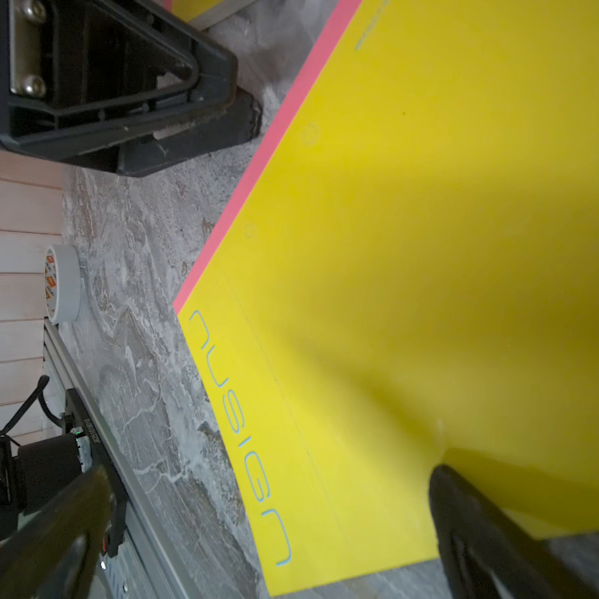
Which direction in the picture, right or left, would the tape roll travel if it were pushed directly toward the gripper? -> right
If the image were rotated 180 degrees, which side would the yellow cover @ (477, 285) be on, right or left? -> left
